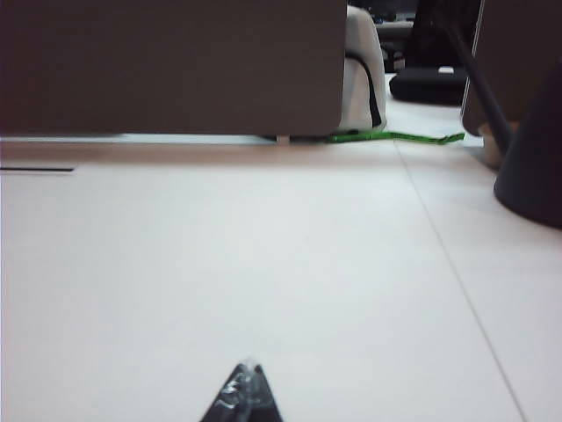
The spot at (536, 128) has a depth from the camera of 0.461 m.
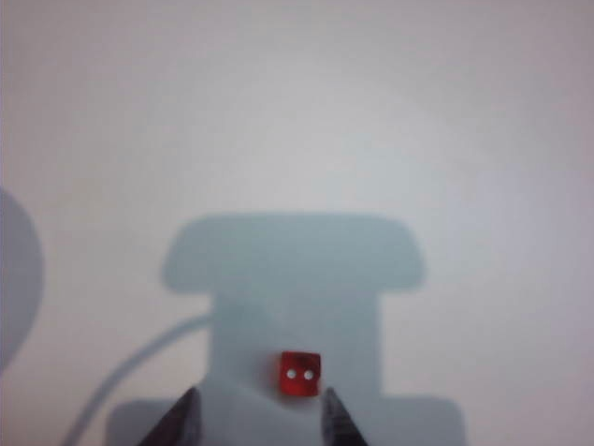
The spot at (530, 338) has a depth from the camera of 0.140 m.
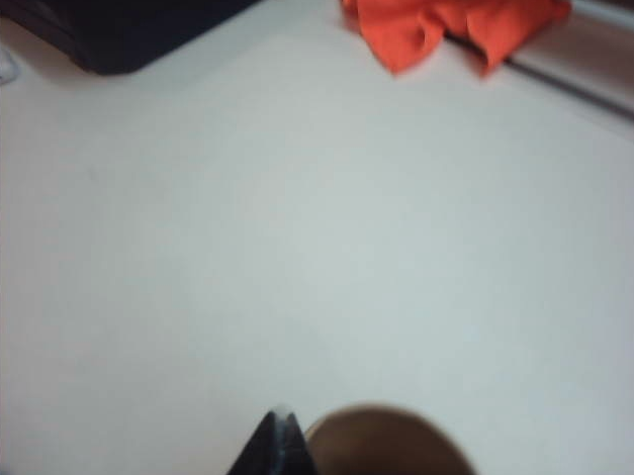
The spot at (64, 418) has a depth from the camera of 0.280 m.
